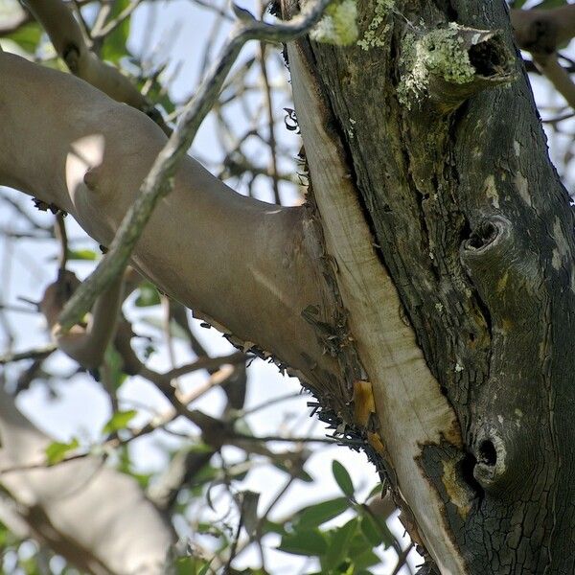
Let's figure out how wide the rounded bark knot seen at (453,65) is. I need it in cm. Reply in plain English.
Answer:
The real width of the rounded bark knot seen at (453,65) is roughly 5.8 cm.
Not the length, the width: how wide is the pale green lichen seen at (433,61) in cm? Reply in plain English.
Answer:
For the pale green lichen seen at (433,61), the width is 4.7 cm.
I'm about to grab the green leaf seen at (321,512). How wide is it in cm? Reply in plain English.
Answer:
The green leaf seen at (321,512) is approximately 2.4 cm in width.
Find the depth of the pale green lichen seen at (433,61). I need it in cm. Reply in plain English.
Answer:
The pale green lichen seen at (433,61) is at a depth of 98.7 cm.
